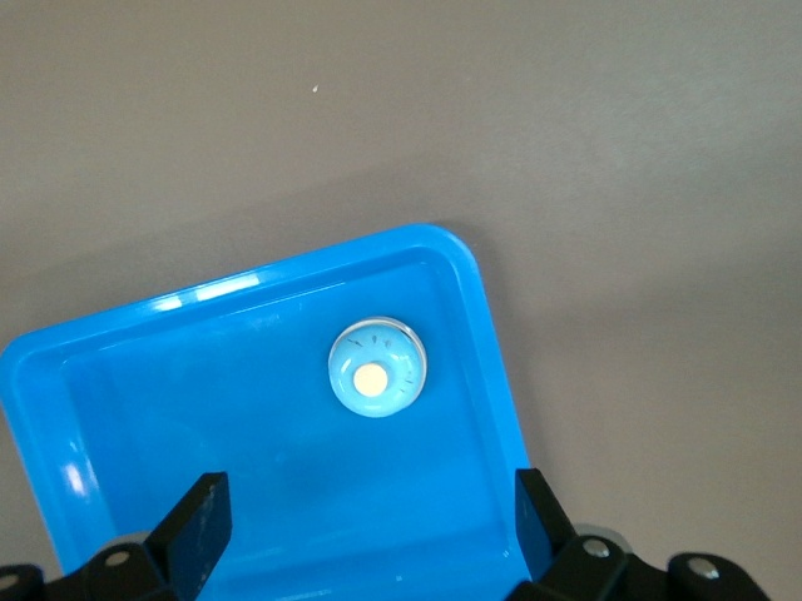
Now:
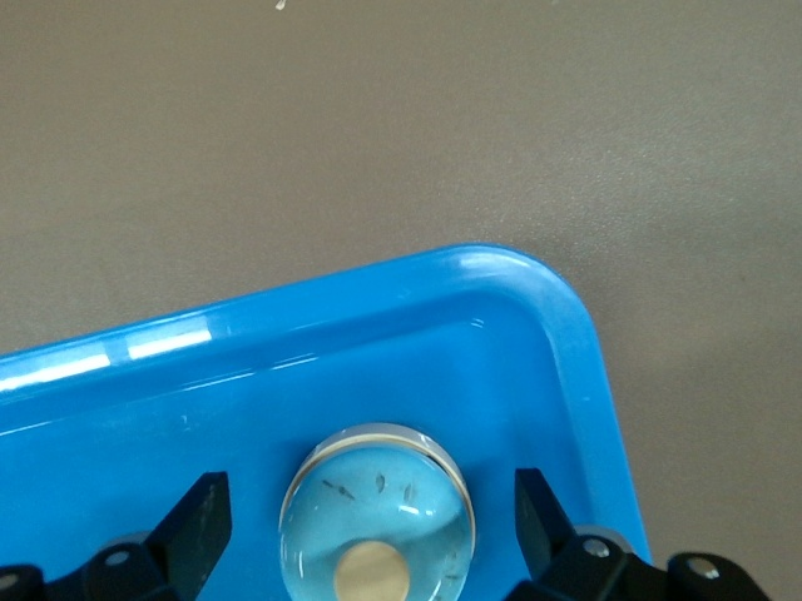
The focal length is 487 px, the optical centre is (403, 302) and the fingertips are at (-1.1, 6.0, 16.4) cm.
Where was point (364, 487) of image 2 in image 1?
[367, 341]
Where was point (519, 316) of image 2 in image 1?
[443, 261]
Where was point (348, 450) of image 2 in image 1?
[360, 327]
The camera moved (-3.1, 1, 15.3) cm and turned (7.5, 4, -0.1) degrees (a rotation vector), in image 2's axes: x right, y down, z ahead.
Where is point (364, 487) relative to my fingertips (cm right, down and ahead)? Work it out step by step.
Match in image 1: (367, 341)
Lens distortion: small
With the camera's turn undone = (367, 341) rotated by (-7.5, -4, 0.1) degrees = (331, 407)
Disparity in y = 407 - 487 = -80 px
Pixels from centre = 407 - 302 = 105 px
Depth = (focal length × move down - pixels from centre × move ahead) / disparity = (487 × 1 - 105 × 15.3) / (-80) = (487 - 1606.5) / (-80) = -1119.5 / (-80) = 14.0 cm
Right of the camera = (x - centre x) × depth / focal length = (364 - 403) × 14.0 / 487 = -1.1 cm
Down from the camera = (y - centre y) × depth / focal length = (487 - 302) × 14.0 / 487 = 5.3 cm
Offset = (right, down, depth) - fingertips = (-1.1, 5.3, 14.0) - (-1.1, 6.0, 16.4) = (0.0, -0.7, -2.4) cm
Between the fingers? yes
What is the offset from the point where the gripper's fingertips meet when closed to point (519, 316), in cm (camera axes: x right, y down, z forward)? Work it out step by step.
Match in image 1: (443, 261)
Lens distortion: small
With the camera's turn undone = (443, 261) rotated by (-7.5, -4, 0.1) degrees = (409, 325)
Disparity in x = 409 - 519 = -110 px
Pixels from centre = 409 - 403 = 6 px
Depth = (focal length × move right - pixels from centre × move ahead) / disparity = (487 × (-3.1) - 6 × 15.3) / (-110) = (-1509.7 - 91.8) / (-110) = -1601.5 / (-110) = 14.6 cm
Right of the camera = (x - centre x) × depth / focal length = (519 - 403) × 14.6 / 487 = 3.5 cm
Down from the camera = (y - centre y) × depth / focal length = (316 - 302) × 14.6 / 487 = 0.4 cm
Offset = (right, down, depth) - fingertips = (3.5, 0.4, 14.6) - (-1.1, 6.0, 16.4) = (4.6, -5.6, -1.8) cm
Between the fingers? no
